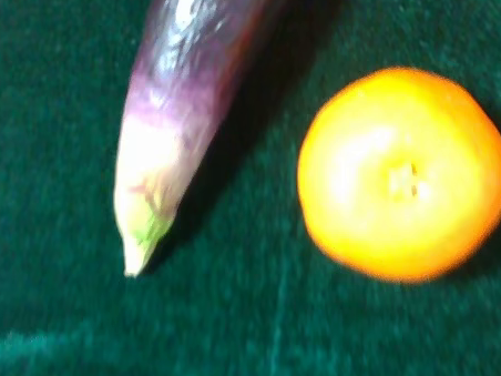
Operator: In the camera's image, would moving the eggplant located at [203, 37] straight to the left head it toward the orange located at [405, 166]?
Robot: No
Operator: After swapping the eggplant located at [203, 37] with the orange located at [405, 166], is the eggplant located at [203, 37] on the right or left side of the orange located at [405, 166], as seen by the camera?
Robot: Right
